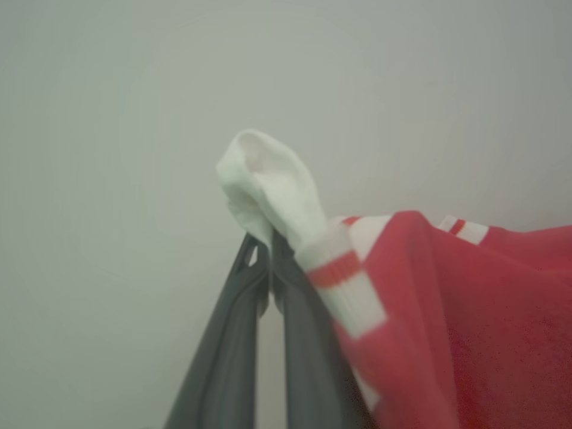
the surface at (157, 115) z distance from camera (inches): 8
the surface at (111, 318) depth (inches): 9
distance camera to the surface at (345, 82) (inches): 9
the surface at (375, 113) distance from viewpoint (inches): 9
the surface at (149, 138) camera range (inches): 8
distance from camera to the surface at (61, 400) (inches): 10
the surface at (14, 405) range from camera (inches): 9
